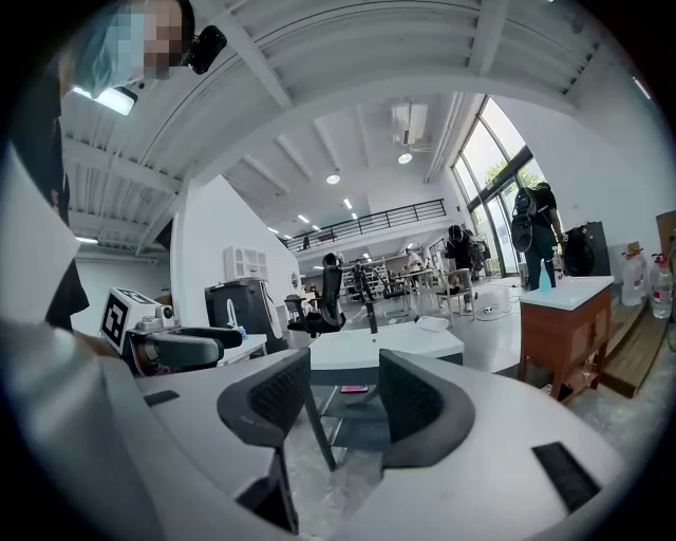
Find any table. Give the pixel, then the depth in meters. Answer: <391, 343>, 0.68 meters
